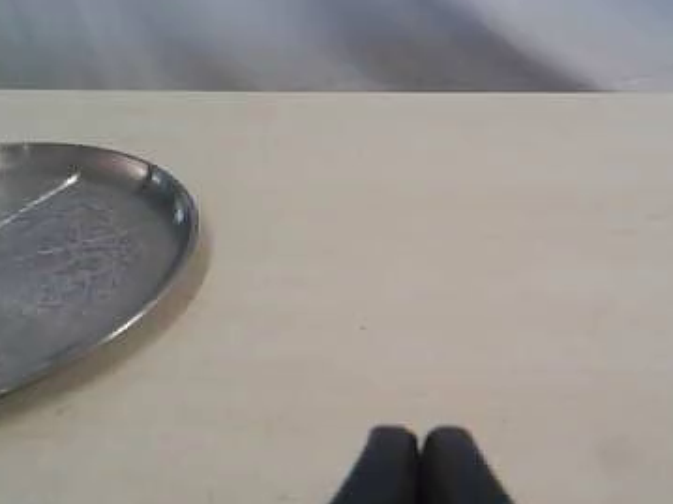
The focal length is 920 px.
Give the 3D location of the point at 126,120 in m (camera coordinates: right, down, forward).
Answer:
(-0.159, -0.100, 0.716)

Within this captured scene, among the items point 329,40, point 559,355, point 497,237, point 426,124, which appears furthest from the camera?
point 329,40

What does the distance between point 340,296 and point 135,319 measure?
10.6 cm

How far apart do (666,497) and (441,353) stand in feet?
0.421

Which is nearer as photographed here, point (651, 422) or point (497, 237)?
point (651, 422)

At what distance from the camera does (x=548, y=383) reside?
42.4 centimetres

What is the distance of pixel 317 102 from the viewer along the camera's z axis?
2.382 feet

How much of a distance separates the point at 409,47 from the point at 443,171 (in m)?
0.338

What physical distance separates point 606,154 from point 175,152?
300mm

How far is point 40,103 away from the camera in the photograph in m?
0.756

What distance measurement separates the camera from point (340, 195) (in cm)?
59.3

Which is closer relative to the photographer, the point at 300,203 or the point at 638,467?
the point at 638,467

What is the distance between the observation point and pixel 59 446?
1.354ft

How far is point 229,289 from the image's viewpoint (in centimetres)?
51.0

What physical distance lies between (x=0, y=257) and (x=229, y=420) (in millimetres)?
205

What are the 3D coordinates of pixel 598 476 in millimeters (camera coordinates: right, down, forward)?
(107, 92, 372)

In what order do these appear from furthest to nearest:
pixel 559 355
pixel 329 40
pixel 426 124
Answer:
pixel 329 40 → pixel 426 124 → pixel 559 355

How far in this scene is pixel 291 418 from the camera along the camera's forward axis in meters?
0.416

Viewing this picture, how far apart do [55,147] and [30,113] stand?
0.372ft

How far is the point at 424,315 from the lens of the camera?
18.70 inches

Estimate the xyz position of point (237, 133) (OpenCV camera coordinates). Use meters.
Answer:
(-0.072, -0.087, 0.684)

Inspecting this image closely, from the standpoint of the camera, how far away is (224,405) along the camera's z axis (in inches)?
16.82
